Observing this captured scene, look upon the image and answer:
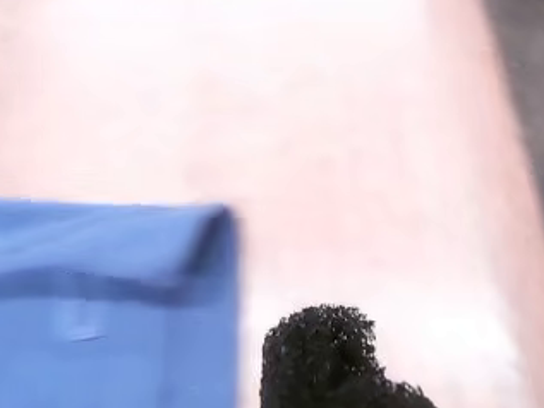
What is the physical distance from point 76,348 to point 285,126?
11.8cm

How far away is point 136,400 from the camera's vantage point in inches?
8.16

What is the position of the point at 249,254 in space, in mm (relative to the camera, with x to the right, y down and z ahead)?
(-9, 19, 224)

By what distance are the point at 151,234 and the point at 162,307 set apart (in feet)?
0.092

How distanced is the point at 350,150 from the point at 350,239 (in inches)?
1.44

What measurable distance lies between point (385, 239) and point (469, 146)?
0.159ft

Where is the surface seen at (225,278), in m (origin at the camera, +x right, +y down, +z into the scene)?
(-0.017, 0.027, 0.219)

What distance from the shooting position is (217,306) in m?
0.215

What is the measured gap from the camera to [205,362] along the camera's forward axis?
20.8 cm

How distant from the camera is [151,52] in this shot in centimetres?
26.8

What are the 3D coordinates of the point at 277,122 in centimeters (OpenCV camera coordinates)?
(0.2, -3.4, 24.3)

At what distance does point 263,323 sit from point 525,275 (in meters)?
0.089

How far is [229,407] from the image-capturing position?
0.202 metres

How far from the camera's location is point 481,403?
19.2cm

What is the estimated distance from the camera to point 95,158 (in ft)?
0.828

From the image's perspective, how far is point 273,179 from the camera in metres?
0.233

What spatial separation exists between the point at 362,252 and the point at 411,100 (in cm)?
6.6

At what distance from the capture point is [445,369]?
197 millimetres
